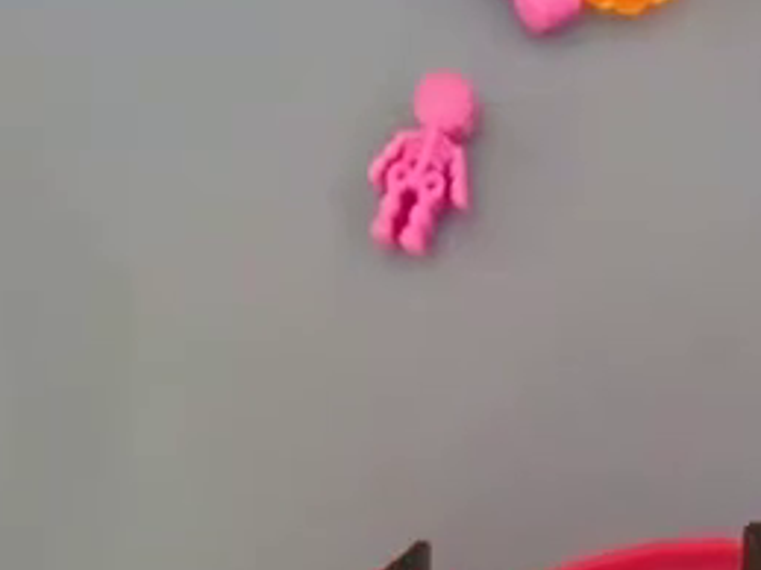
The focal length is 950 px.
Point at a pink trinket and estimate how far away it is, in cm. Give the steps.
Location: (418, 171)
Edge pixels: (412, 254), (428, 75)
Apparent span = sqrt((428 - 412)^2 + (254 - 75)^2) = 180 px
True span: about 3.4 cm
Depth = focal length * true span / apparent span = 950 * 3.4 / 180 = 17.9 cm
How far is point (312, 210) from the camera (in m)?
0.192
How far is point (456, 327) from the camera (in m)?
0.186
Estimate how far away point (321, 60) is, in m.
0.196
